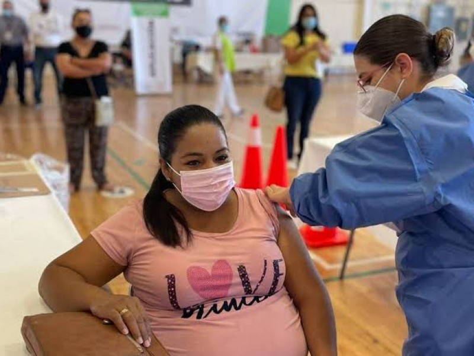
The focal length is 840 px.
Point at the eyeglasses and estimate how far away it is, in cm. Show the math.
Position in the image: (370, 76)
Endpoints: (358, 86), (390, 61)
Span in pixels = sqrt((390 - 358)^2 + (86 - 61)^2) = 41 px
Physical span ≈ 10.4 cm
Distance = focal length * physical span / span in pixels = 840 * 10.4 / 41 = 213.1 cm
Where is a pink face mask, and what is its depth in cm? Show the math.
Position in the image: (207, 186)
Endpoints: (178, 190), (234, 182)
Span in pixels = sqrt((234 - 178)^2 + (190 - 182)^2) = 57 px
Physical span ≈ 15.1 cm
Distance = focal length * physical span / span in pixels = 840 * 15.1 / 57 = 222.5 cm
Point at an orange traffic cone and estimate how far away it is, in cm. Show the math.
Position in the image: (253, 158)
Endpoints: (251, 188), (256, 114)
Span in pixels = sqrt((256 - 251)^2 + (188 - 114)^2) = 74 px
Physical span ≈ 40.7 cm
Distance = focal length * physical span / span in pixels = 840 * 40.7 / 74 = 462.0 cm
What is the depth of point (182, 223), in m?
2.19
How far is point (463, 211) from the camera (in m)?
1.92
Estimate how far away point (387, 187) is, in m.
1.89
